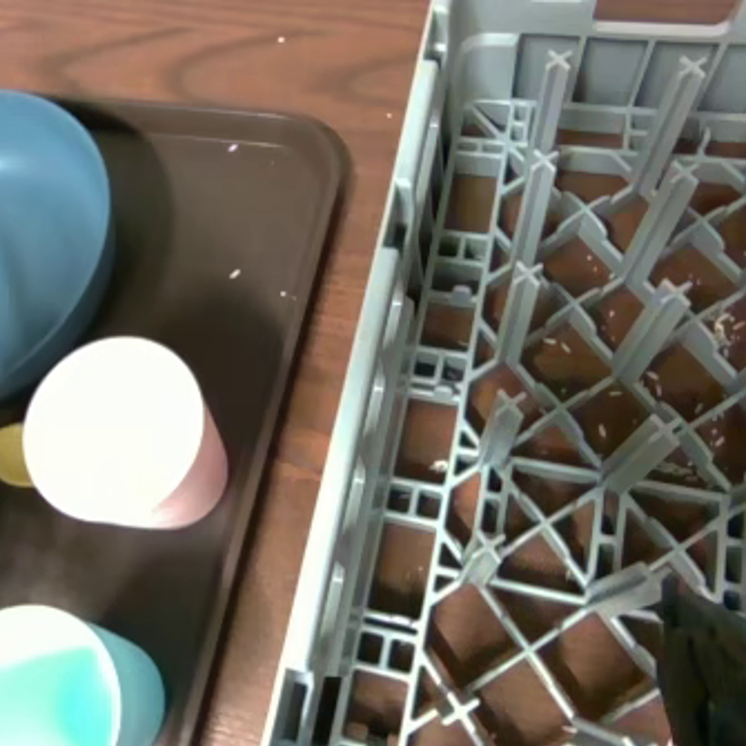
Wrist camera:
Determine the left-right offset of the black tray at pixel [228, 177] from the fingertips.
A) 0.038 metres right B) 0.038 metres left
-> B)
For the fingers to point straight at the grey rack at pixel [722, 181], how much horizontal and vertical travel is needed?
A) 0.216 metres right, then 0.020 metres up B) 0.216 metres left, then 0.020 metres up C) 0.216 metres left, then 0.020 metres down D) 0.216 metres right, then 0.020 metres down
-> A)
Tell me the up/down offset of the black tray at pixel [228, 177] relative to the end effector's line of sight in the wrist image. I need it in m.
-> 0.012 metres up
